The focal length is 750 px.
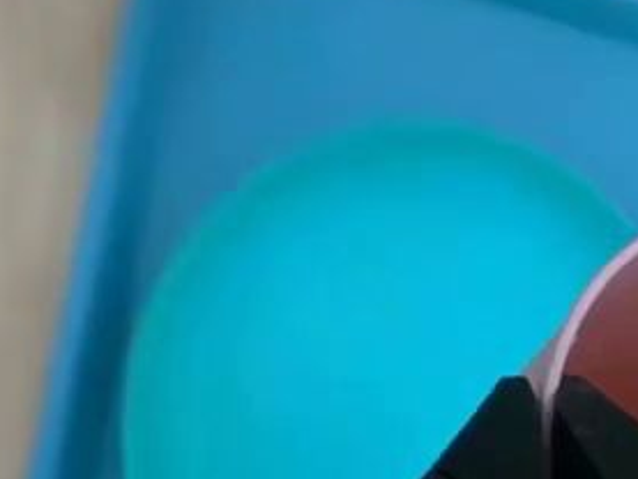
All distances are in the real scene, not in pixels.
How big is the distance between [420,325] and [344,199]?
63mm

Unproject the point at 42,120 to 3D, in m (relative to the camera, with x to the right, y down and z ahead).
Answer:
(-0.112, -0.049, 0.340)

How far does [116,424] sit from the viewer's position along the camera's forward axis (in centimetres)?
31.0

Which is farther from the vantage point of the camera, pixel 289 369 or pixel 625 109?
pixel 625 109

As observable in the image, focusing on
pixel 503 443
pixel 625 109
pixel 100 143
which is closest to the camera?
pixel 503 443

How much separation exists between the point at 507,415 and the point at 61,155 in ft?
0.943

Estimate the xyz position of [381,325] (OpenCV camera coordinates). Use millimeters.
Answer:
(27, 37, 316)

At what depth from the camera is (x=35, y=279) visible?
32.2 cm

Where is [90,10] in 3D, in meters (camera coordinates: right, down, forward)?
(-0.097, -0.100, 0.357)

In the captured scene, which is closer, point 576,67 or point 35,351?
point 35,351

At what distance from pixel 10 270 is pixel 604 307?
0.265 m

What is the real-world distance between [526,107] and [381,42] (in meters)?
0.082

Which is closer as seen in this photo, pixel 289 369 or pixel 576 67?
pixel 289 369

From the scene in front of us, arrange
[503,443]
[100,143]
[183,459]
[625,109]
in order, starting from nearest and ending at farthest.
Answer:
1. [503,443]
2. [183,459]
3. [100,143]
4. [625,109]

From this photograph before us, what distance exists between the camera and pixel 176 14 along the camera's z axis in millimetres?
354

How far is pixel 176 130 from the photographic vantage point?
13.65 inches

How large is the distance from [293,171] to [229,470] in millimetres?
120

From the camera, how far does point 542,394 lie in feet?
0.306

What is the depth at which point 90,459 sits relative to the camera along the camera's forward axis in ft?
0.994

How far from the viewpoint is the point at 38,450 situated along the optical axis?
284mm

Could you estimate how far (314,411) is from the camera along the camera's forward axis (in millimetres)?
302

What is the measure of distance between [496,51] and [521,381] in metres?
0.318

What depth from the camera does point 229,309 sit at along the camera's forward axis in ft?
0.983
